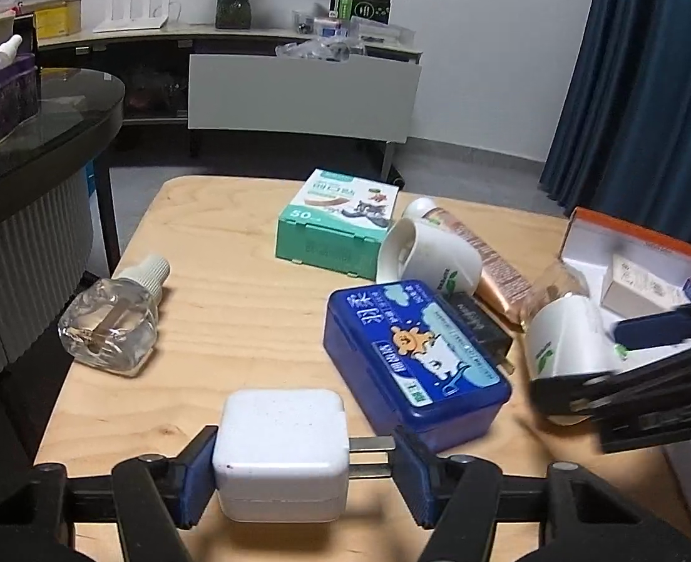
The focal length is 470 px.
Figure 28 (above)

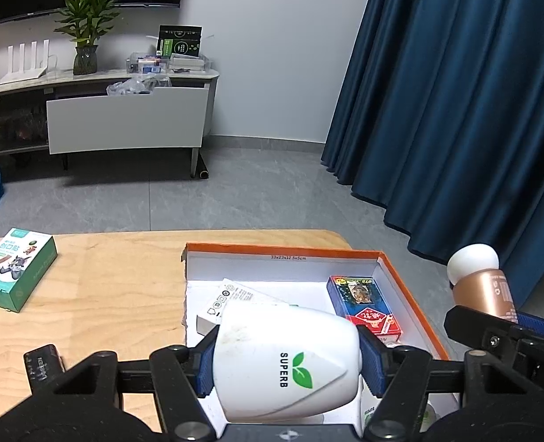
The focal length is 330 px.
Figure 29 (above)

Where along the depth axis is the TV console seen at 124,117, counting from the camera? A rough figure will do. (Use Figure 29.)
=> 1.06 metres
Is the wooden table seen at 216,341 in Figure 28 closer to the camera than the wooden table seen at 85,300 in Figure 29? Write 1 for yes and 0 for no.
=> 1
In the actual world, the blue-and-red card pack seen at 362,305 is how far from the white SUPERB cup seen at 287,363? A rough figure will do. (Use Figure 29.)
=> 0.25 metres
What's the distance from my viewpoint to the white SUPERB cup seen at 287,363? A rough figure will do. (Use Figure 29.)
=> 0.10 metres
